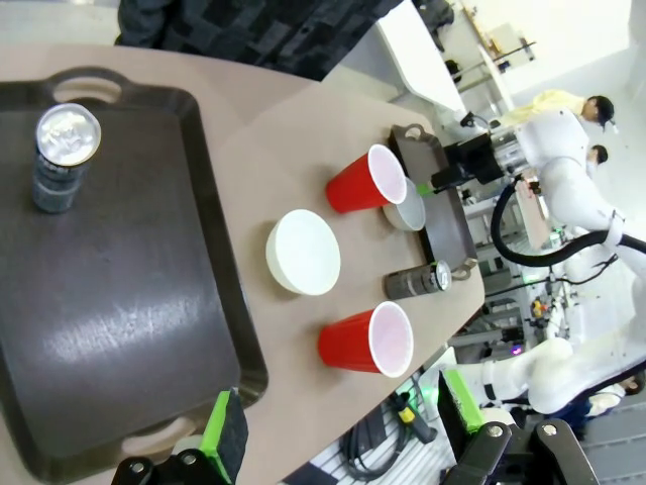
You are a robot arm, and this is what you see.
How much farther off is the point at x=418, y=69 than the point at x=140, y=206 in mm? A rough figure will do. About 822 millimetres
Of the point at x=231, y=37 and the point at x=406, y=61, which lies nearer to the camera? The point at x=231, y=37
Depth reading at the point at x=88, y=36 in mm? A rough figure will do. About 1022 millimetres
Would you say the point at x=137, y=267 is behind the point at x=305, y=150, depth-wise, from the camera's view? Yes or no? No
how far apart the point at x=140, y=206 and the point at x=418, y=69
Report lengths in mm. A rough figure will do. About 1152 millimetres
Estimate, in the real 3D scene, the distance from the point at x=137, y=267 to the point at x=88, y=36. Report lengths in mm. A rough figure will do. About 1278 millimetres
